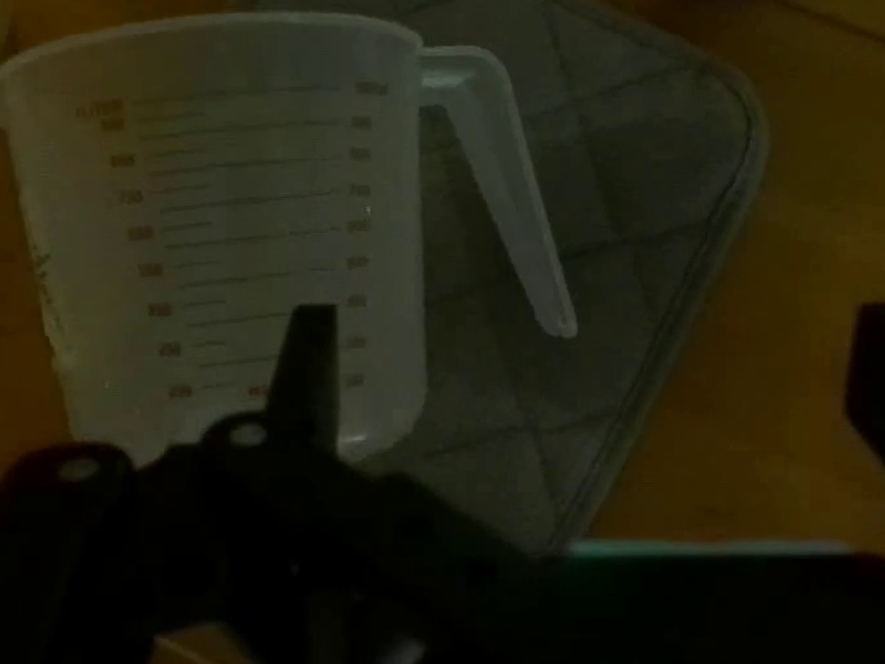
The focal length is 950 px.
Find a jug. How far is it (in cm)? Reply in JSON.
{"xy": [214, 130], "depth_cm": 23.7}
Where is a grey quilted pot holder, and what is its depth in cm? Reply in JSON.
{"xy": [642, 111], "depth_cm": 35.0}
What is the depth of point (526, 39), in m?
0.358
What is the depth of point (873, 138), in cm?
34.5
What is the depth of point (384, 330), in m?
0.264
